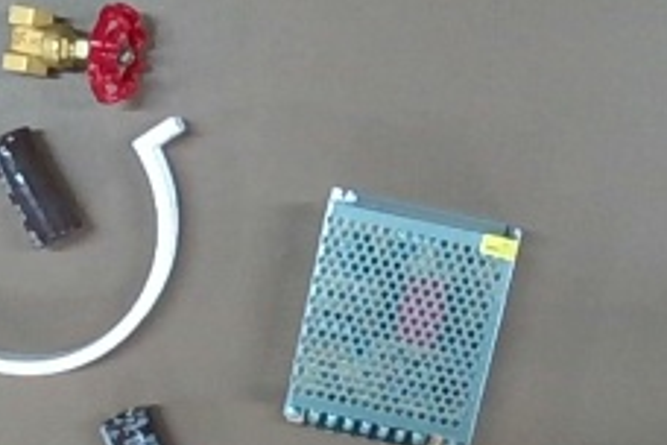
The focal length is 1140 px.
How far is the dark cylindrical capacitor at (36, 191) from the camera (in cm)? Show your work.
Real size ~ 6.6 cm
Edge pixels: (6, 133), (65, 244)
Size in the image = sqrt((65 - 6)**2 + (244 - 133)**2) = 126 px
Distance = focal length * real size / size in the image = 1140 * 6.6 / 126 = 59.7 cm
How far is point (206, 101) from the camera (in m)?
0.614
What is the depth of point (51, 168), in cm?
62.3
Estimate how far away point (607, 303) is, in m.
0.619
